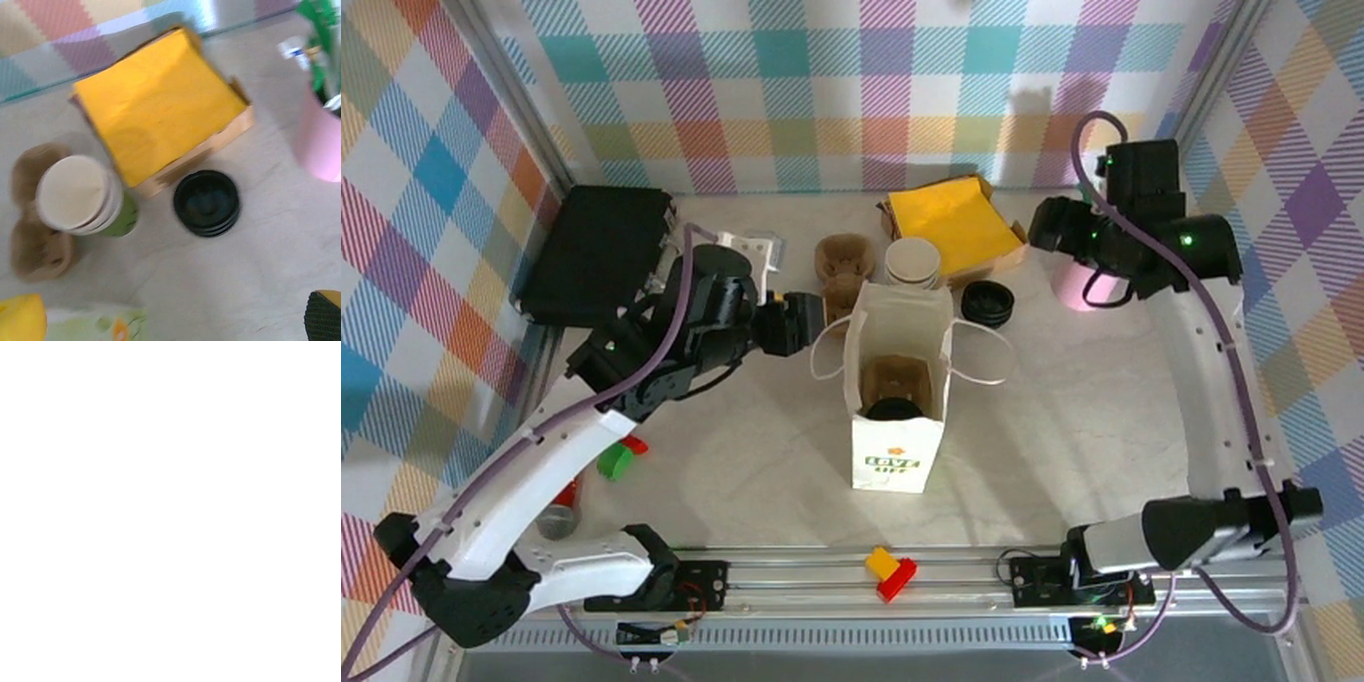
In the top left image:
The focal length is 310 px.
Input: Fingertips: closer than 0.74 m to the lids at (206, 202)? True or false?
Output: true
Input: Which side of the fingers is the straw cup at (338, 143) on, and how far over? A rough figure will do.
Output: I'd say 17 cm right.
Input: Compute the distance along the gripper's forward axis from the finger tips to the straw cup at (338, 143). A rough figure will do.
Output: I'd say 24 cm.
